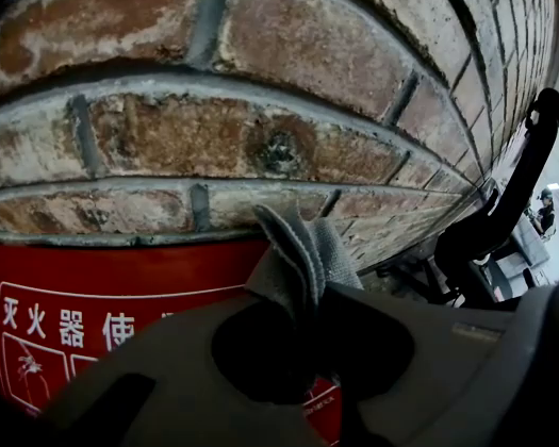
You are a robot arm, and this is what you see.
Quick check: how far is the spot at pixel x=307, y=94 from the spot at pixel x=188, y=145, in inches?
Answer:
2.7 in
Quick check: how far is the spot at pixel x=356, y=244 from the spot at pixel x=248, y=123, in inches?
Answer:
12.2 in
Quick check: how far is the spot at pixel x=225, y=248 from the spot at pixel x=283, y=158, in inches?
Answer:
3.0 in
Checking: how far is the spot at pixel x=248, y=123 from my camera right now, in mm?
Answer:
74 mm
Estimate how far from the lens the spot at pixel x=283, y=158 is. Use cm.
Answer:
9.8 cm
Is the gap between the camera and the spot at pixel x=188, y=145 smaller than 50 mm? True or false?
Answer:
False
